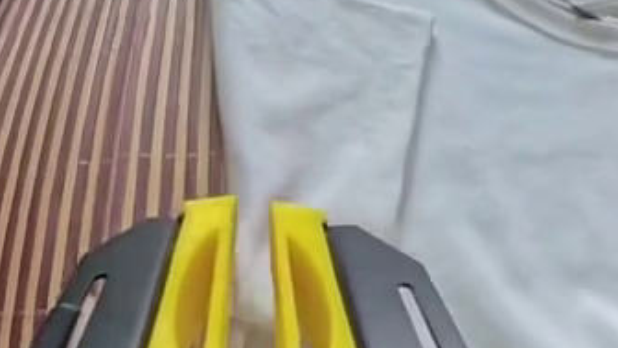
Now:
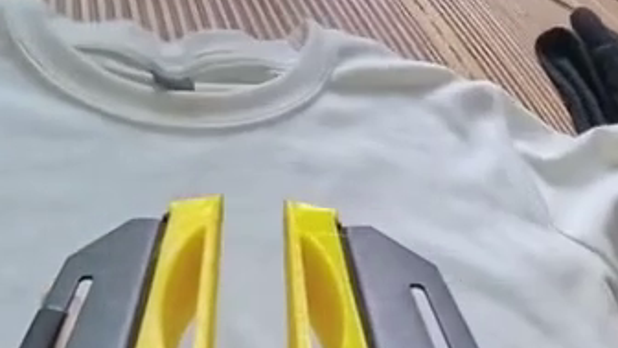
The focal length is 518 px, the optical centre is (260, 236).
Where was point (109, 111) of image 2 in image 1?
[548, 31]
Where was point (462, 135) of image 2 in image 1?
out of view
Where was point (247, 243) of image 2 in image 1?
out of view
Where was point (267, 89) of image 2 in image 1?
out of view
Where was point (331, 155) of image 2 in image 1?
out of view
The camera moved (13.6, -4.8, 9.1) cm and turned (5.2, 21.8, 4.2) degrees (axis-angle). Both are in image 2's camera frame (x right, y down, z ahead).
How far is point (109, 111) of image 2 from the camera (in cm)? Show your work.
Same point in image 1: (548, 31)
Lens distortion: too large to triangulate
Depth ~ 26.5 cm
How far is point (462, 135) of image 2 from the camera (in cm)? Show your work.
Same point in image 1: out of view, so can't triangulate
Depth ~ 36.4 cm
